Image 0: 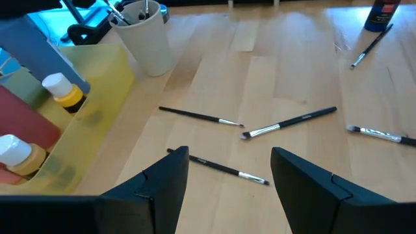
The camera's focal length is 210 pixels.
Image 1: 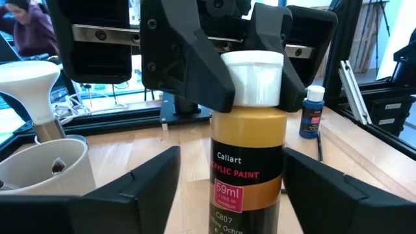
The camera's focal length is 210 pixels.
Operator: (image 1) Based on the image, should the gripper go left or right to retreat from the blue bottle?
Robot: left
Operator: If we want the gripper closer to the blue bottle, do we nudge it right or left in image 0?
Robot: right
